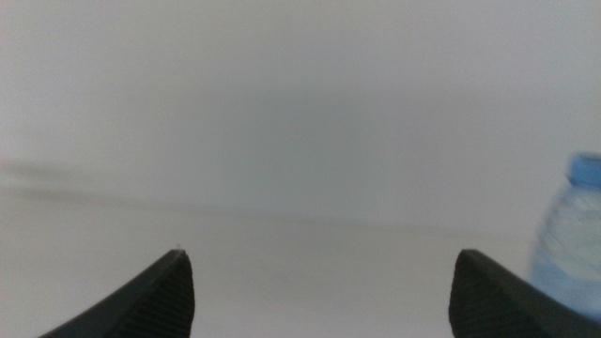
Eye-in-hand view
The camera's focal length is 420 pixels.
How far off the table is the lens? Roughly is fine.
The camera is at 27 cm.
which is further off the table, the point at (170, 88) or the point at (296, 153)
It's the point at (170, 88).
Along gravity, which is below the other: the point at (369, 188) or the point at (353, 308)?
The point at (353, 308) is lower.
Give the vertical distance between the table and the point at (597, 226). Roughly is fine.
Its height is 13 cm.
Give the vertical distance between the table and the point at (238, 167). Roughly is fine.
Its height is 8 cm.
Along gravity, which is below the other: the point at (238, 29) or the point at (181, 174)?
It's the point at (181, 174).
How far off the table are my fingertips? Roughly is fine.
The drop is 20 cm.
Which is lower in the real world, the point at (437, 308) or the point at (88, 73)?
The point at (437, 308) is lower.
